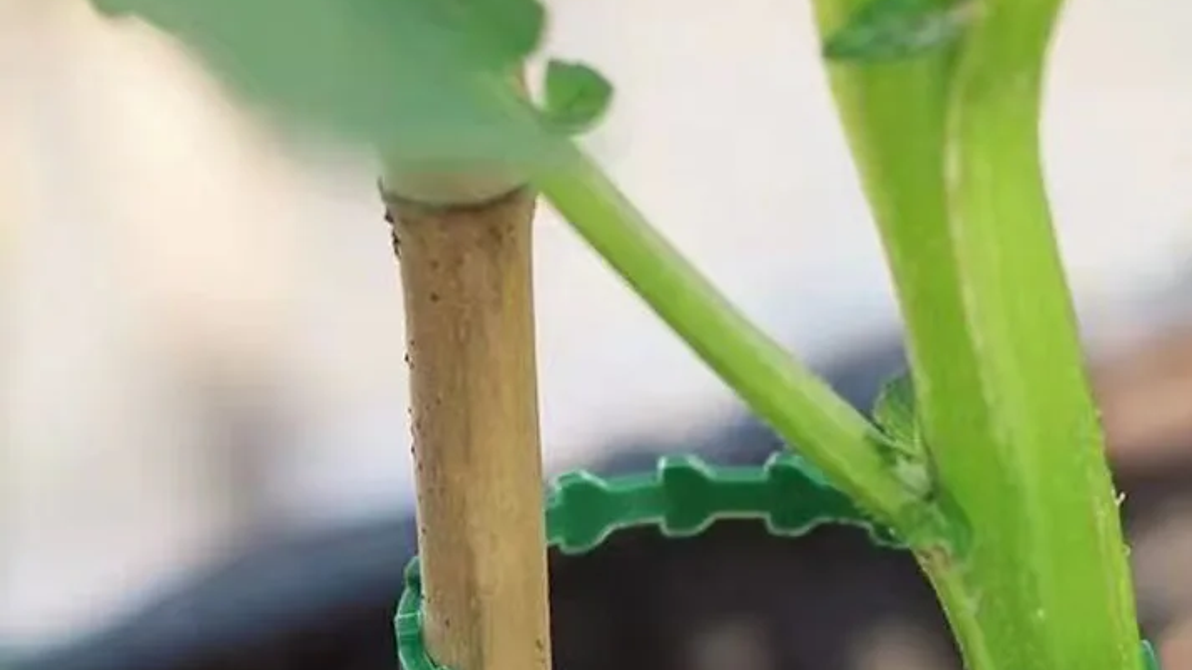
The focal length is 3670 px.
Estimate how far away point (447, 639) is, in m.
0.32
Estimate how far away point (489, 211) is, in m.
0.30
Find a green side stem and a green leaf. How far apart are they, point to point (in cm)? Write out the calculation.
Green side stem: pixel (741, 348), depth ≈ 28.7 cm
Green leaf: pixel (898, 29), depth ≈ 26.9 cm
Offset in the image plane ≈ 2.5 cm
Depth offset = 28.7 - 26.9 = 1.8 cm
Distance = √(offset in the image plane² + depth offset²) = √(2.5² + 1.8²) = 3.1 cm
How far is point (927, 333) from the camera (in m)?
0.29
